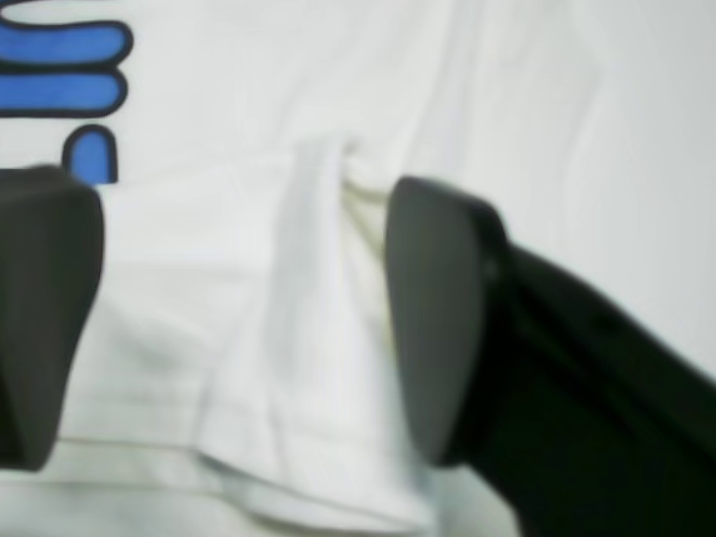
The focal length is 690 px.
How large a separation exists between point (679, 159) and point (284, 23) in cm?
12.2

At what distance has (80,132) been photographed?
0.205 metres

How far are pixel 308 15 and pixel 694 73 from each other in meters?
0.115

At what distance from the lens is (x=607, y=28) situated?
225 mm

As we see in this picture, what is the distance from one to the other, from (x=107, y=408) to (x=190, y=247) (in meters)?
0.050

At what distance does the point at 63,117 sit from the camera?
0.206 m

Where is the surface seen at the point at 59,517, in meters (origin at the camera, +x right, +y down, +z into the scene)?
(-0.079, 0.067, 0.172)

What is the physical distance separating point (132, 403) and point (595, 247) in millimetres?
135

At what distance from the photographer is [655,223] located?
20.9 cm

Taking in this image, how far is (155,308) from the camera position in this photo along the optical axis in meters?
0.176

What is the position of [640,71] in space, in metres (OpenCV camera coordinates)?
(0.081, -0.058, 0.222)

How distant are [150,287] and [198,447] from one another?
0.143 ft

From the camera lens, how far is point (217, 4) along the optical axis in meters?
0.220

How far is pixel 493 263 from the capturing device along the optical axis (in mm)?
88

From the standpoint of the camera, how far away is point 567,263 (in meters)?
0.204

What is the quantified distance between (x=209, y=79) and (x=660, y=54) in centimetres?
13.5

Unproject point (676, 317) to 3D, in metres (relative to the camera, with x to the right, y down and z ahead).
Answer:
(0.083, 0.013, 0.203)

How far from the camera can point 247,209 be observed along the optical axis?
6.96 inches
